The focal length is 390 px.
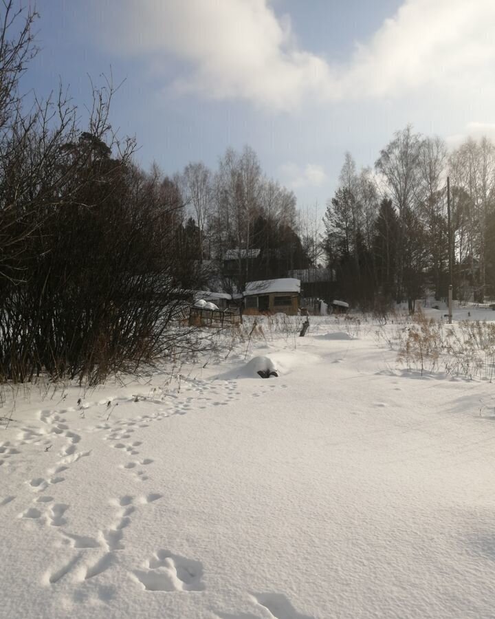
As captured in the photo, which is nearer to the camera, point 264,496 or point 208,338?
point 264,496

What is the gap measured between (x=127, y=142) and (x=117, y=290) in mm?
1927

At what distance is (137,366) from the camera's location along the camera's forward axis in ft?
17.9

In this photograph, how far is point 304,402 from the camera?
438cm

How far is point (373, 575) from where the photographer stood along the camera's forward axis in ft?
5.00

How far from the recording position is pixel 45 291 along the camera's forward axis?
4566 mm

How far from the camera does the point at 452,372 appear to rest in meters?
5.80

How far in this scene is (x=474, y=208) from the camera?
87.1 ft

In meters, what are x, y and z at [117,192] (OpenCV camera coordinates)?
(-1.67, -1.51, 5.09)

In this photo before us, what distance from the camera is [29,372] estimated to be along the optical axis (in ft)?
15.4

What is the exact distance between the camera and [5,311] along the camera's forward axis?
4484 millimetres

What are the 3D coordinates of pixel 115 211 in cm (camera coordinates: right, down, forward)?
(-167, -124, 496)

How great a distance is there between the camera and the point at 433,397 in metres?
4.52

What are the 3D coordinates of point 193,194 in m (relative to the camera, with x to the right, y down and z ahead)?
(-3.68, -7.85, 26.84)

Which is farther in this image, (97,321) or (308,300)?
(308,300)

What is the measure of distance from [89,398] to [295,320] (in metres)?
11.8

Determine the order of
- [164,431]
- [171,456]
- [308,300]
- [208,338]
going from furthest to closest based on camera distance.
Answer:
[308,300]
[208,338]
[164,431]
[171,456]

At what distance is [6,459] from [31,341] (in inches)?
85.5

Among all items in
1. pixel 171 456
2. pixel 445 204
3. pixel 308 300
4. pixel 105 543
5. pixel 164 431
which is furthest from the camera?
pixel 308 300

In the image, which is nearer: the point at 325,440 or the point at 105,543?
the point at 105,543

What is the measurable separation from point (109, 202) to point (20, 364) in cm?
219

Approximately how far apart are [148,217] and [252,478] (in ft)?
12.9

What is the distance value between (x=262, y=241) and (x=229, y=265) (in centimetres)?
273
